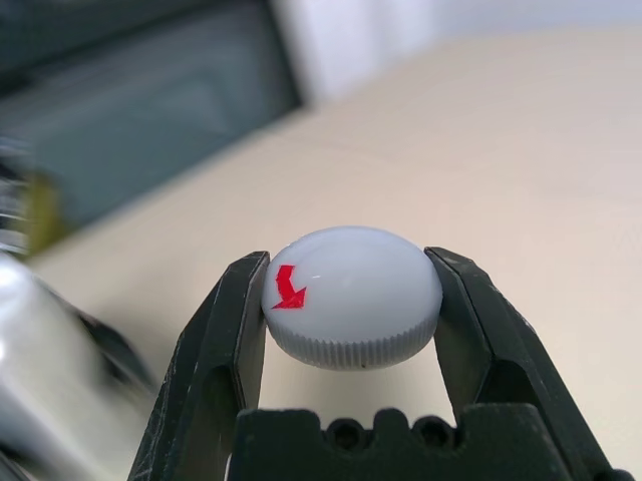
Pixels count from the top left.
> closer to camera: the spot at <478, 301> or the spot at <531, 425>?
The spot at <531, 425>
> Say the depth of the spot at <502, 341>.
Roughly 8.3 centimetres
> depth of the spot at <460, 388>
Roughly 9.4 centimetres
> Tell me the distance between the spot at <240, 332> and the spot at <460, 388>.
Roughly 5.4 centimetres
> Estimate the true distance between the spot at <212, 351> and the spot at <461, 367>.
Roughly 5.8 centimetres
> What's the camera depth reading for the spot at <461, 367>?
Roughly 9.4 centimetres
> Please report the distance between the lens and the spot at <212, 351>.
Roughly 8.2 centimetres
> is the spot at <240, 332> closer than 4 centimetres to the camera
(yes/no)
No
